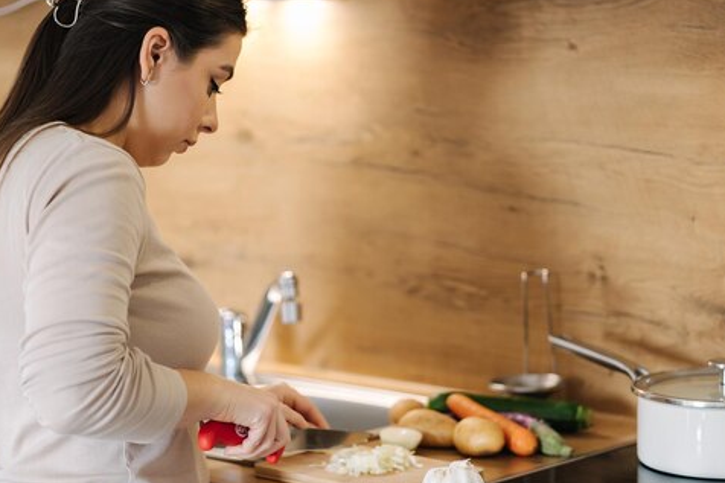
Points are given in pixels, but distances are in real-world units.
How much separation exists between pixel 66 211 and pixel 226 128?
1.15 m

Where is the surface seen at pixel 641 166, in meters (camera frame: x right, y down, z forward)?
(0.38, -0.10, 2.24)

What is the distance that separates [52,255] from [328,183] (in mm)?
1076

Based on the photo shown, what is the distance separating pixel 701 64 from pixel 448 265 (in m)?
0.52

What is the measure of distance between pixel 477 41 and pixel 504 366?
1.55 ft

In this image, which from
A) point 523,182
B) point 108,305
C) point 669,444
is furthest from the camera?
point 523,182

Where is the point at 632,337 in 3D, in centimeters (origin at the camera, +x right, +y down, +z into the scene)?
(37, 13, 229)

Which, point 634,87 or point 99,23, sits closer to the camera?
point 99,23

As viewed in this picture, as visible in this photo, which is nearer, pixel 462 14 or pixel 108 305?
pixel 108 305

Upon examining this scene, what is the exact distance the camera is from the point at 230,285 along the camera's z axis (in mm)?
2770

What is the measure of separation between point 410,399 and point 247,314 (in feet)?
1.78

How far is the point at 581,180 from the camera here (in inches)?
90.9

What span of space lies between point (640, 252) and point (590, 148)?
0.52ft

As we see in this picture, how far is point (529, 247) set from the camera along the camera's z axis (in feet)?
7.80

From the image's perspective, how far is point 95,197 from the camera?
159 centimetres

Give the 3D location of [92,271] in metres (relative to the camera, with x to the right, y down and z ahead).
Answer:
(-0.25, 0.03, 1.55)

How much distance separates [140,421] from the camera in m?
1.63

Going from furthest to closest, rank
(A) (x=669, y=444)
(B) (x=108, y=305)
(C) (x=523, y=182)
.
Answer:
(C) (x=523, y=182) → (A) (x=669, y=444) → (B) (x=108, y=305)

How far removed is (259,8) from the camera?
104 inches

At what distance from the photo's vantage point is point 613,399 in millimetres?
2327

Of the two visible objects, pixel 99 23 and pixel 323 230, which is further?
pixel 323 230

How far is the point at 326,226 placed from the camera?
262 cm

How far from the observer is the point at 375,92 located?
251 centimetres
